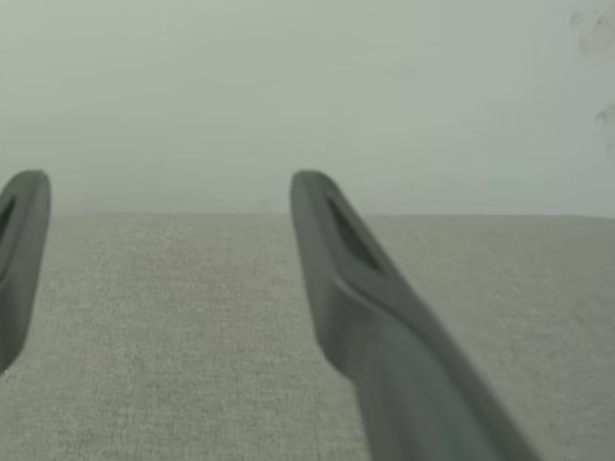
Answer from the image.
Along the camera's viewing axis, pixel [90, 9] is 56.0 cm out.
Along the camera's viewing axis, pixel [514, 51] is 63.4 cm out.
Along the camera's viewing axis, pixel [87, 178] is 65.1 cm out.
